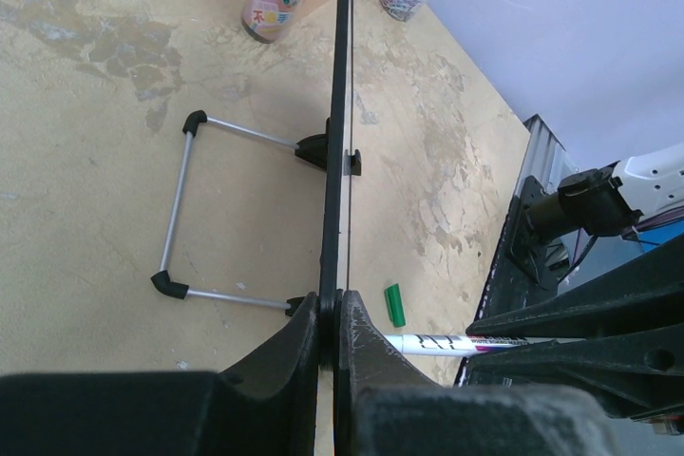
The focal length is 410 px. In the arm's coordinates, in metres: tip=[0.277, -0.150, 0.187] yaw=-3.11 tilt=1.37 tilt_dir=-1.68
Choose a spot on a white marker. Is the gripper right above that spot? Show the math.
White marker: pixel (415, 344)
Spot straight below the gripper: (198, 371)
Gap right in the image ~ 0.065 m
Gap up in the image ~ -0.001 m
Image right, in the arm's axes = (cos(yaw), sin(yaw)) = (cos(-3.11), sin(-3.11)) = (-1.000, -0.032)
Image up, in the arm's axes = (-sin(yaw), cos(yaw)) = (0.032, -1.000)
Move = gap right * image right + gap up * image up = 0.065 * (-1.000, -0.032) + (-0.001) * (0.032, -1.000) = (-0.065, -0.001) m
Target = tip + move = (0.277, -0.150) + (-0.065, -0.001) = (0.212, -0.151) m
Length of the move = sqrt((-0.065)**2 + (-0.001)**2) = 0.065 m
Lined up (within 0.02 m)? 0.065 >= 0.02, so no
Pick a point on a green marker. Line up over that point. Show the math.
Green marker: pixel (392, 292)
Spot straight below the gripper: (198, 371)
Gap right in the image ~ 0.170 m
Gap up in the image ~ 0.093 m
Image right, in the arm's axes = (cos(yaw), sin(yaw)) = (cos(-3.11), sin(-3.11)) = (-1.000, -0.032)
Image up, in the arm's axes = (-sin(yaw), cos(yaw)) = (0.032, -1.000)
Move = gap right * image right + gap up * image up = 0.170 * (-1.000, -0.032) + 0.093 * (0.032, -1.000) = (-0.167, -0.098) m
Target = tip + move = (0.277, -0.150) + (-0.167, -0.098) = (0.110, -0.248) m
Length of the move = sqrt((-0.167)**2 + (-0.098)**2) = 0.194 m
Lined up already (within 0.02 m)? 0.194 >= 0.02, so no
